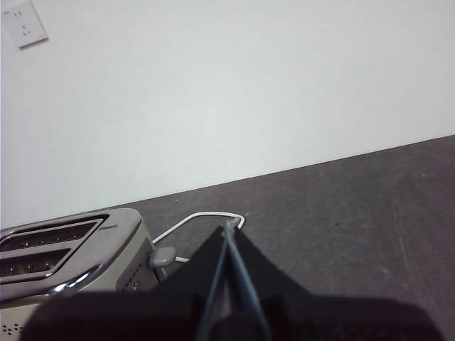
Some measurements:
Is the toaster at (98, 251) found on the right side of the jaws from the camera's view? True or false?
false
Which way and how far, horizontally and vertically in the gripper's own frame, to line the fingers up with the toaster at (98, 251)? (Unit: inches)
Left 5.3 in, down 4.8 in.
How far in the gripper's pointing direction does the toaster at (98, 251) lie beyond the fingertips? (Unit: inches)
6.2 in.
